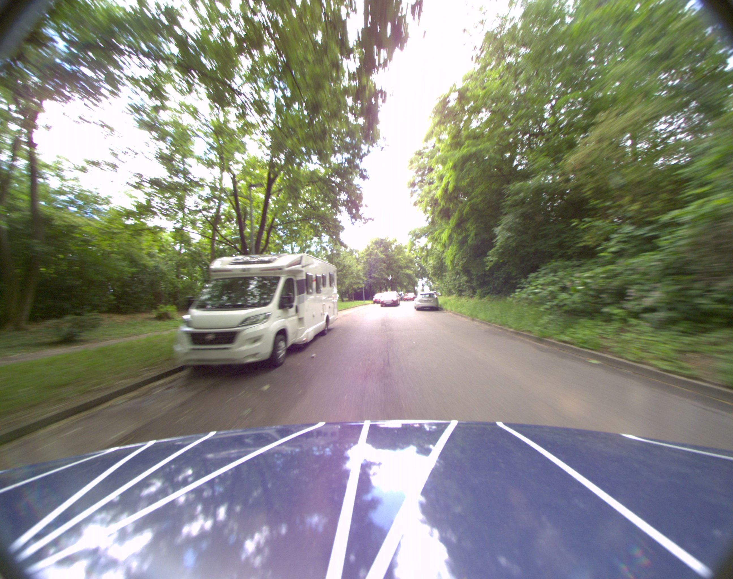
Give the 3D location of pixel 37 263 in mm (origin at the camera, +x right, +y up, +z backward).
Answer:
(-14243, 1259, -11101)

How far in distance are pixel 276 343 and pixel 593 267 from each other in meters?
9.46

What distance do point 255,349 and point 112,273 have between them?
1490 centimetres

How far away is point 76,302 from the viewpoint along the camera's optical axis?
13.1 m

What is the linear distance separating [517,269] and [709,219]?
7.43 m

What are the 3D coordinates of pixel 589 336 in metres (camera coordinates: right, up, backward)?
(4.96, -1.00, -5.77)

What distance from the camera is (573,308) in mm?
6713

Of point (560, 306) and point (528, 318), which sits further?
point (528, 318)

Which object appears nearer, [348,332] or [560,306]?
[560,306]

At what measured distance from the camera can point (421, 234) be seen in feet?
77.9

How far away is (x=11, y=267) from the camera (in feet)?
34.2

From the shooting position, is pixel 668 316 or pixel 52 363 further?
pixel 52 363

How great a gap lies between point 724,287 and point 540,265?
627 centimetres

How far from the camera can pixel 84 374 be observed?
17.3 ft

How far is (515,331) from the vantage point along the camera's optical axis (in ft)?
27.1

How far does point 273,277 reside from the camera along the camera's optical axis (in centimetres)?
609

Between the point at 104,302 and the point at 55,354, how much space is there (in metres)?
6.69

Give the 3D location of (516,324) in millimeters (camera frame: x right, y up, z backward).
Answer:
(5023, -1101, -8712)

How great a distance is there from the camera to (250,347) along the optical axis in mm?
4856

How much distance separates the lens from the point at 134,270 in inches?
587

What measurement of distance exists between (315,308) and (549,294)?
7214 mm

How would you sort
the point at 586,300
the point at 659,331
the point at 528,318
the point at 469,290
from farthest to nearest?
the point at 469,290
the point at 528,318
the point at 586,300
the point at 659,331

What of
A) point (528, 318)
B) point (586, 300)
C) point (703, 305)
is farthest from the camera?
point (528, 318)
